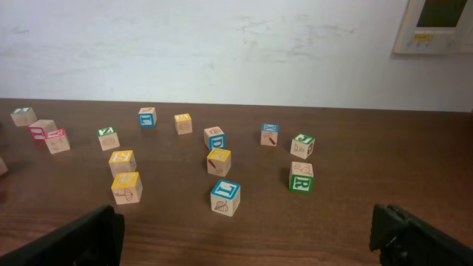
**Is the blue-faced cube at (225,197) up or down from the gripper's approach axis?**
Shift down.

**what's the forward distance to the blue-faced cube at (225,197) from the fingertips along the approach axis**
7 in from the fingertips.

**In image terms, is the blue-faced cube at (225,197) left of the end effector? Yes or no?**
yes

